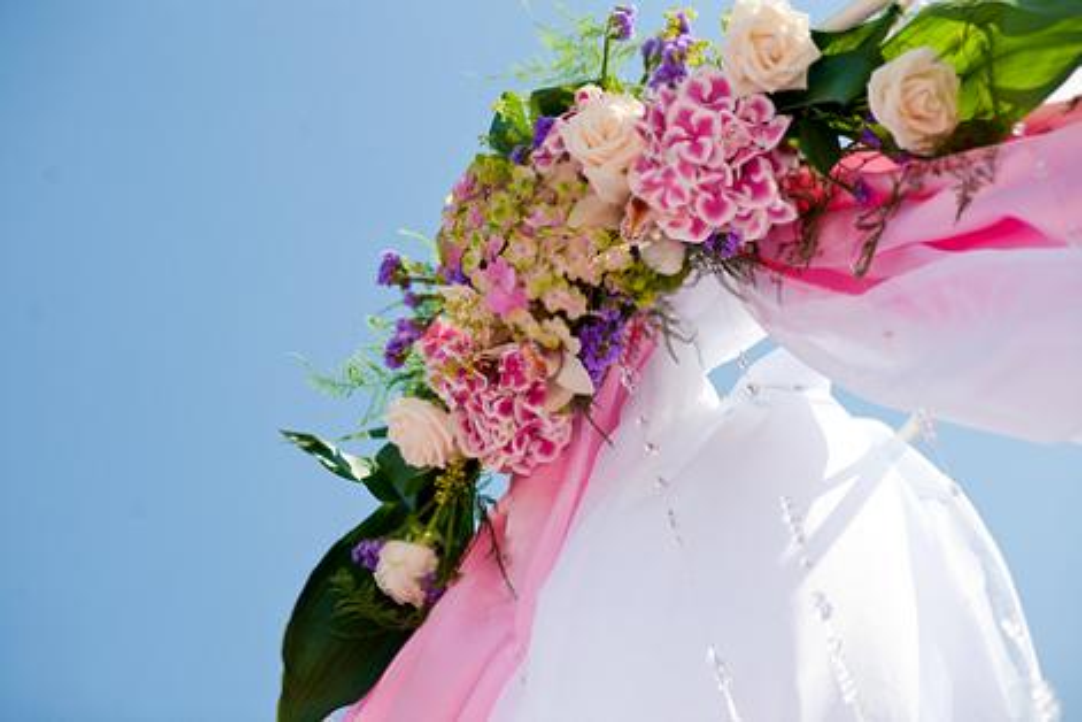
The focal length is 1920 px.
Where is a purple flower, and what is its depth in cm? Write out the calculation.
Position in the image: (603, 341)
Endpoints: (593, 382), (612, 309)
Apparent size = sqrt((612 - 593)^2 + (382 - 309)^2) = 75 px
Physical size: about 6.2 cm
Depth = focal length * physical size / apparent size = 1920 * 6.2 / 75 = 158.7 cm
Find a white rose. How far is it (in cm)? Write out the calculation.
Position in the image: (605, 141)
Endpoints: (598, 88), (614, 203)
Apparent size = sqrt((614 - 598)^2 + (203 - 88)^2) = 116 px
Physical size: about 8.9 cm
Depth = focal length * physical size / apparent size = 1920 * 8.9 / 116 = 147.3 cm
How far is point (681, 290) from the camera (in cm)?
154.8
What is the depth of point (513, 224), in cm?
154.2
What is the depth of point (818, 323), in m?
1.417
